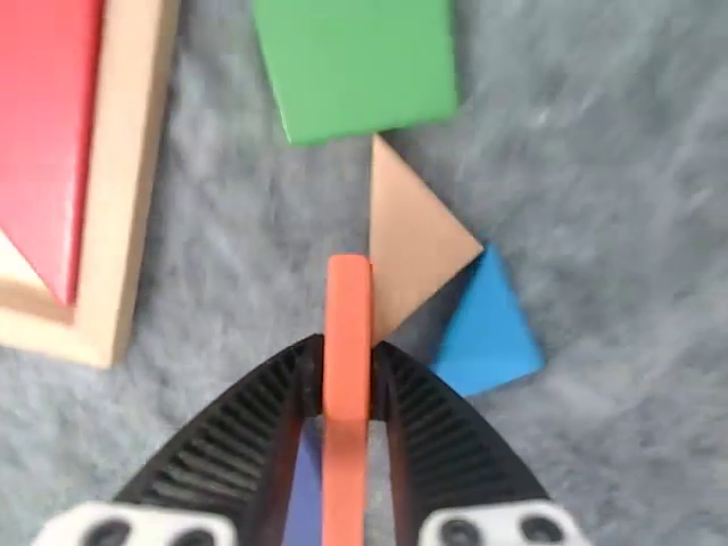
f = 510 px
- depth at the light blue triangle seen at 488,330: 0.124 m.
- depth of the tan triangle seen at 410,256: 0.117 m.
- viewer distance to pixel 637,297: 0.127 m.
- camera range to pixel 146,216: 0.119 m.
